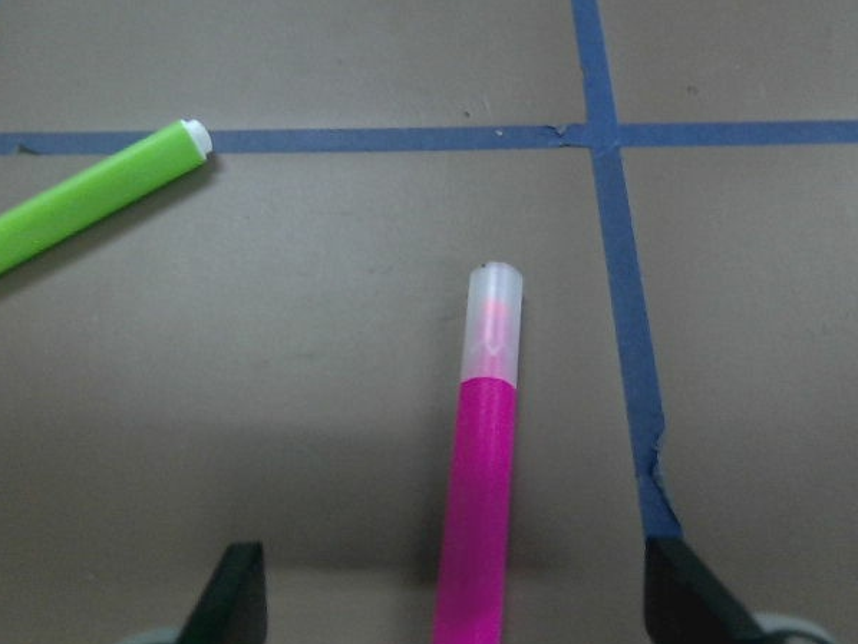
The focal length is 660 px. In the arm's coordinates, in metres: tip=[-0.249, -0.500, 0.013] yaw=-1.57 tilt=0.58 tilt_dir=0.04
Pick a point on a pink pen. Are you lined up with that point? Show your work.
Pink pen: pixel (474, 555)
Where the gripper would land: (452, 564)
Error right in the image ~ 0.006 m
Error up in the image ~ 0.002 m
Image right, in the arm's axes = (cos(yaw), sin(yaw)) = (cos(-1.57), sin(-1.57)) = (0.001, -1.000)
Image up, in the arm's axes = (-sin(yaw), cos(yaw)) = (1.000, 0.001)
Move = error right * image right + error up * image up = 0.006 * (0.001, -1.000) + 0.002 * (1.000, 0.001) = (0.002, -0.006) m
New position = tip + move = (-0.249, -0.500) + (0.002, -0.006) = (-0.247, -0.506) m
Length of the move = sqrt(0.002**2 + (-0.006)**2) = 0.006 m
Lined up (within 0.02 m)? 0.006 < 0.02, so yes
